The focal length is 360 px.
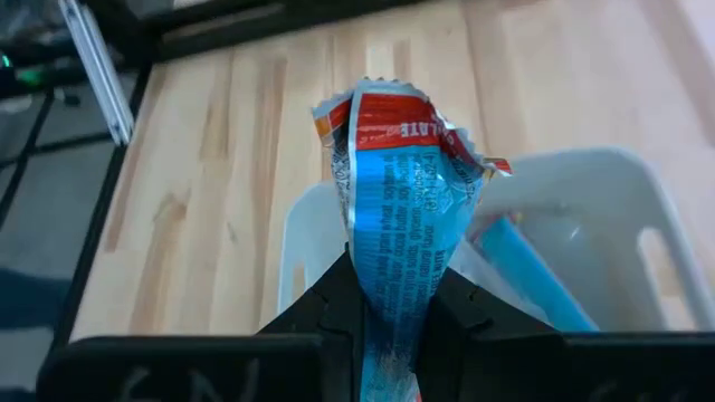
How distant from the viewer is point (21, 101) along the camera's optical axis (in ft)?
1.66

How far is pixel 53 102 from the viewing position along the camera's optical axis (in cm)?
48.7

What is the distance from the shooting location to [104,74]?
1.278 ft

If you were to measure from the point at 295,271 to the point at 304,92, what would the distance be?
21.2 cm

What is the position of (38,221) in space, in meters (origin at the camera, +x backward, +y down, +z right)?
(-0.398, 0.025, -0.349)

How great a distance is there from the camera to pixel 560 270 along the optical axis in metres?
0.23

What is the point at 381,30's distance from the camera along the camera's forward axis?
0.37 meters

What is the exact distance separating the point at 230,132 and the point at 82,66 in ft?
0.92

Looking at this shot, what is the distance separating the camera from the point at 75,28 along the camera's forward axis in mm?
372

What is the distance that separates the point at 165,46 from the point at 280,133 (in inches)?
8.65

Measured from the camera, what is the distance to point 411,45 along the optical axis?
354 mm

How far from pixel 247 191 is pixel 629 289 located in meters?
0.29

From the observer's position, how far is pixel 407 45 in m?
0.35

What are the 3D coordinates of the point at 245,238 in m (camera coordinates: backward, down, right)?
(-0.315, 0.034, -0.095)

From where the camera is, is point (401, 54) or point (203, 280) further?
point (401, 54)

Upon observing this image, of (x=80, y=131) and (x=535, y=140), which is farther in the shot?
(x=80, y=131)

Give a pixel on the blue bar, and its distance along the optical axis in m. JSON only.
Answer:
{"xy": [399, 228], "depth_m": 0.067}

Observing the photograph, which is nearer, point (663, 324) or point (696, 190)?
point (663, 324)
